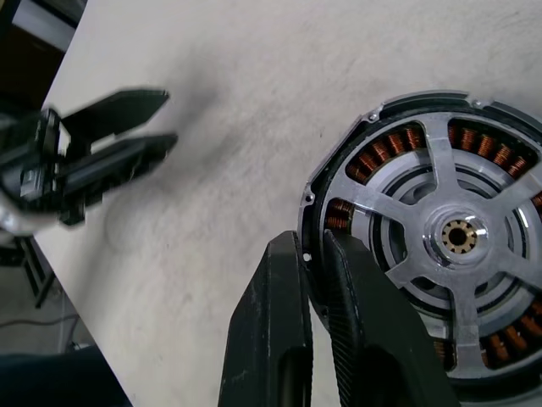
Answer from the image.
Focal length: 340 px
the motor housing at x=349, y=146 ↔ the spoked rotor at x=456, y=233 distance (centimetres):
4
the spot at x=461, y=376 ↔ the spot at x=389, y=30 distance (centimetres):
17
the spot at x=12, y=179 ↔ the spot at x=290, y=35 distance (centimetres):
19
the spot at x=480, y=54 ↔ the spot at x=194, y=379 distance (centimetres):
22
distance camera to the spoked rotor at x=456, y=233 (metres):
0.10
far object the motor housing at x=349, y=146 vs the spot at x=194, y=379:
spot at x=194, y=379
